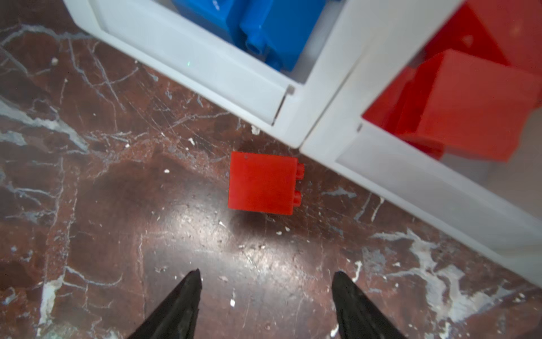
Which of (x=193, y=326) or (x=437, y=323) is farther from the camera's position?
(x=437, y=323)

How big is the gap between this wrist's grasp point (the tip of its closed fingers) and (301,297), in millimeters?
57

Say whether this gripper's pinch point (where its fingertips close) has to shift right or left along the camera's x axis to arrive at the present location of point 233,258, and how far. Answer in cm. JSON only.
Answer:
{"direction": "left", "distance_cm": 2.1}

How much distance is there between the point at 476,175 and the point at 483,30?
0.077 meters

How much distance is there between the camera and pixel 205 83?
8.7 cm

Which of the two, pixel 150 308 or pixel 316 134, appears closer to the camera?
pixel 316 134

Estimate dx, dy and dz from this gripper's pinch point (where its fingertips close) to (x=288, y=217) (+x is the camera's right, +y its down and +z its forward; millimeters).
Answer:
(17, -21, 33)

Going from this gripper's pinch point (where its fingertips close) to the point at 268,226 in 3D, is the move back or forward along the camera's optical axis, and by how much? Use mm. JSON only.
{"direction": "forward", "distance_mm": 34}

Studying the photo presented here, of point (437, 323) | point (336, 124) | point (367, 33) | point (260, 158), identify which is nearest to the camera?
point (367, 33)

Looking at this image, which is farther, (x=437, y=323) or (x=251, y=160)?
(x=437, y=323)

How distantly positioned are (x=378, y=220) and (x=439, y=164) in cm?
5.8

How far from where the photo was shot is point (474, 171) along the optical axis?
0.116m

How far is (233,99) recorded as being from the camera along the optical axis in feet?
0.287

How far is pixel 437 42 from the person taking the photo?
0.316ft

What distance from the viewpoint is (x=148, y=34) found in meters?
0.082

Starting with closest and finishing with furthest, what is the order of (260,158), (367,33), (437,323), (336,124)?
(367,33)
(336,124)
(260,158)
(437,323)

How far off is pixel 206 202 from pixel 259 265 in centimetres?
5.4

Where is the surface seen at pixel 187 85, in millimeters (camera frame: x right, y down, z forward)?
(-37, -38, 91)

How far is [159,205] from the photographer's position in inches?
5.18

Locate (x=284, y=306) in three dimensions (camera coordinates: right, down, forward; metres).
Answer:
(0.014, 0.089, 0.134)

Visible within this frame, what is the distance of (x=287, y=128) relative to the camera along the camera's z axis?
0.085 metres

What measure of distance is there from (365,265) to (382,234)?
22 mm

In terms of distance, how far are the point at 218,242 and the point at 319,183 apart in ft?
0.257

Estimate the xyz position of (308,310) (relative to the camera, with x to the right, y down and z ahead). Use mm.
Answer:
(31, 92, 133)

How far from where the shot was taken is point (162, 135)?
12.6 centimetres

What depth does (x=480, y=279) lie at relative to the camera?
0.410 ft

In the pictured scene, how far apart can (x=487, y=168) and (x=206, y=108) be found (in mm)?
176
